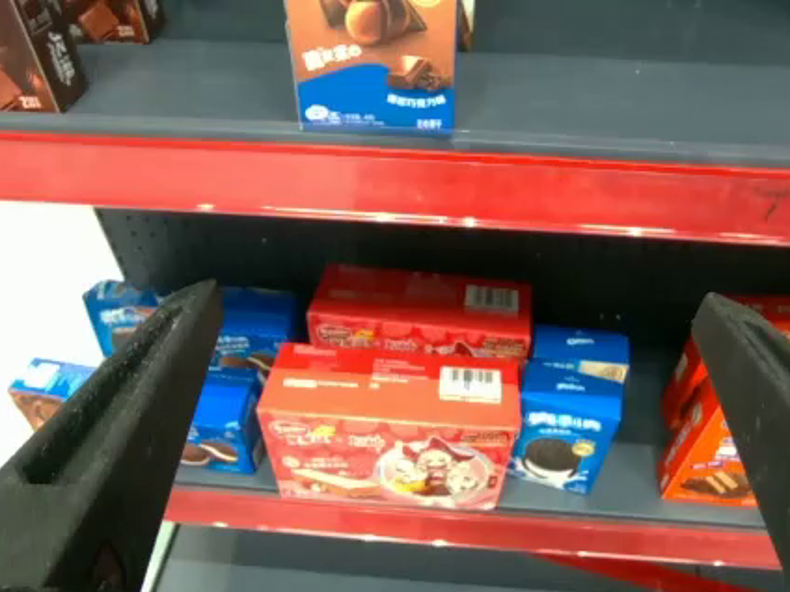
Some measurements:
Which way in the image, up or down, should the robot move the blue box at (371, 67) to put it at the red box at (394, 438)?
down

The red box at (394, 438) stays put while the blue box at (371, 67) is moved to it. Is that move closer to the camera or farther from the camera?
farther

